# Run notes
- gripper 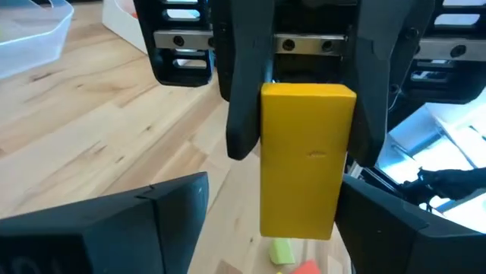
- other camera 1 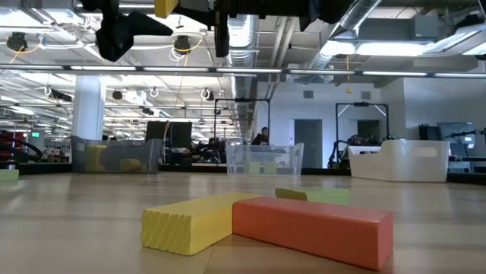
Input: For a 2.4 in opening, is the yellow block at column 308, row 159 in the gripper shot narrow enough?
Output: Yes.
